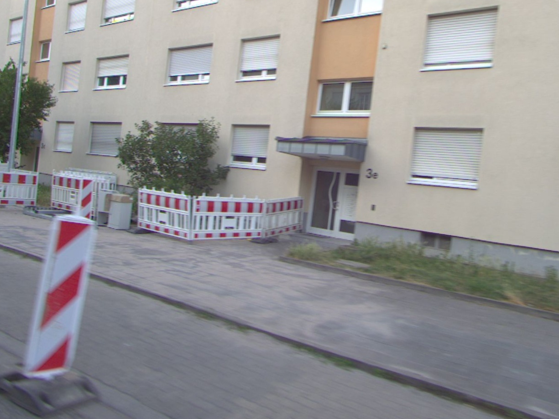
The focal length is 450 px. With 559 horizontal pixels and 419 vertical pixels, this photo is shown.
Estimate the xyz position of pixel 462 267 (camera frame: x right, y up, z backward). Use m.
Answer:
(3.81, -1.15, -9.13)

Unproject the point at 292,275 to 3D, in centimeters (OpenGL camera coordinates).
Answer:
(24, -114, -811)

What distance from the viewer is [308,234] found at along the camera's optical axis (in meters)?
13.5

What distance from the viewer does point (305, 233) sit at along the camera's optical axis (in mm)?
13865

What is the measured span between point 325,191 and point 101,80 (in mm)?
12414

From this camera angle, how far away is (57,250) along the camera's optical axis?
8061mm

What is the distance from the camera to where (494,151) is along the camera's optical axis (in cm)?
1000

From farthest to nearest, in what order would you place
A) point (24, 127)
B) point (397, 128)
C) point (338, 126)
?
1. point (24, 127)
2. point (338, 126)
3. point (397, 128)

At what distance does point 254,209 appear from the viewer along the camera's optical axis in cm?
1162

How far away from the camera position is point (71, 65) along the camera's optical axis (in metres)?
22.2

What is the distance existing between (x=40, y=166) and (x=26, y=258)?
1786cm

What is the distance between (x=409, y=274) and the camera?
27.2 ft

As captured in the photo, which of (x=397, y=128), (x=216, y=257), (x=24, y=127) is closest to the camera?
(x=216, y=257)

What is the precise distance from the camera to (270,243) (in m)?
11.9

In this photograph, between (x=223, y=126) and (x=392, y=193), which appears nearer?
(x=392, y=193)

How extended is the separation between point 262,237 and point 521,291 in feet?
21.1

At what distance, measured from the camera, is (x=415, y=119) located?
441 inches

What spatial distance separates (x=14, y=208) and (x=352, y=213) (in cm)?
1073

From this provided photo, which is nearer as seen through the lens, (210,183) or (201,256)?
(201,256)

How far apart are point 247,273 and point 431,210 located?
5.35 m

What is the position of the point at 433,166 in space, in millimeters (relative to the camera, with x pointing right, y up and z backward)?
(3854, 1049, -11033)

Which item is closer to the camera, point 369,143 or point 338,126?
point 369,143

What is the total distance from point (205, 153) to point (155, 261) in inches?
266
